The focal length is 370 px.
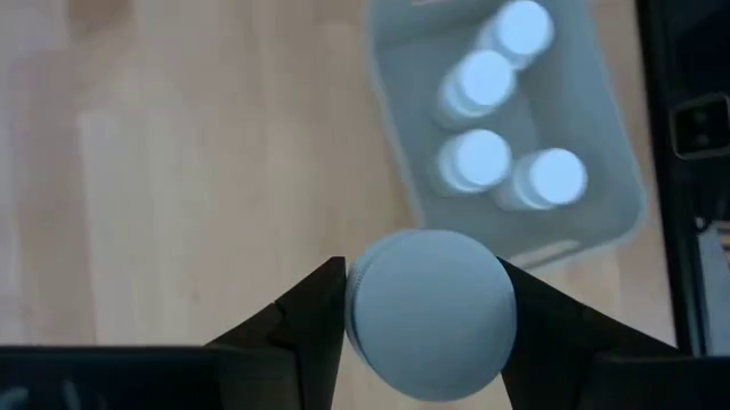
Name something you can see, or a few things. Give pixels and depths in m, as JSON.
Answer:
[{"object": "pill bottle", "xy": [430, 312], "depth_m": 0.077}]

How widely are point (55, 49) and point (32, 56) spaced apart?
0.055 ft

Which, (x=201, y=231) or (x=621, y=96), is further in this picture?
(x=621, y=96)

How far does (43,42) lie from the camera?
0.28 m

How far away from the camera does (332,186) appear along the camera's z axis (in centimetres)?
29.6

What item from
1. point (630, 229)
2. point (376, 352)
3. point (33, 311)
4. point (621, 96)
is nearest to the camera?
point (376, 352)

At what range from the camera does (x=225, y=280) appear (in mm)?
285

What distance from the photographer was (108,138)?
281mm

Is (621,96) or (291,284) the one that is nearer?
(291,284)

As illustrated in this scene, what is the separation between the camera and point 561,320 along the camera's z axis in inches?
2.61

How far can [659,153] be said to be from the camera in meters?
0.32

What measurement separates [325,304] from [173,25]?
0.31 metres

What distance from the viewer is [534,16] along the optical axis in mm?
236

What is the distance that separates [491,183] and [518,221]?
3.64 inches

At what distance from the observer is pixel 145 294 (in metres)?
0.28

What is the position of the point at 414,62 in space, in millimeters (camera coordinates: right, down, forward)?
(38, -121, 304)

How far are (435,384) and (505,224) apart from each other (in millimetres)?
252

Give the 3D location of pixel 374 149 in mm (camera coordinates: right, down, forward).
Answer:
(5, -48, 301)
